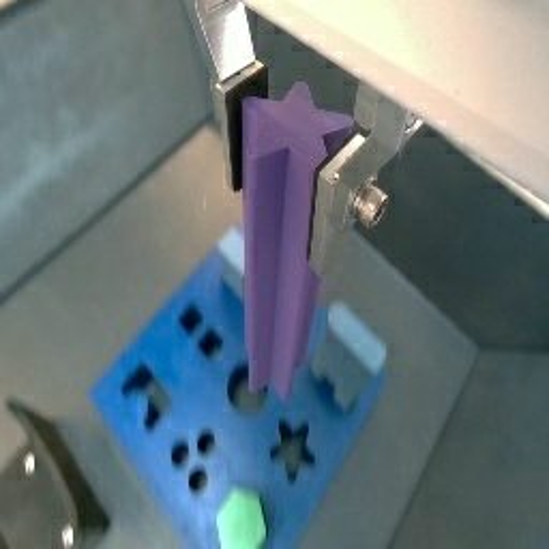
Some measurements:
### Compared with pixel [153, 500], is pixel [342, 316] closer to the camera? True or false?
True.

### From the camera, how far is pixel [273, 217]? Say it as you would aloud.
Fourteen centimetres.

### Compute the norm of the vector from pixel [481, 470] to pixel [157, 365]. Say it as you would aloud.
Thirty-five centimetres.

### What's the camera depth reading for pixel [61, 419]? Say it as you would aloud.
Thirty-nine centimetres.

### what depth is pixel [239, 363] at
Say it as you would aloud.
Thirty-seven centimetres.

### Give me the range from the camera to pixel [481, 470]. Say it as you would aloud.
Thirty-four centimetres.

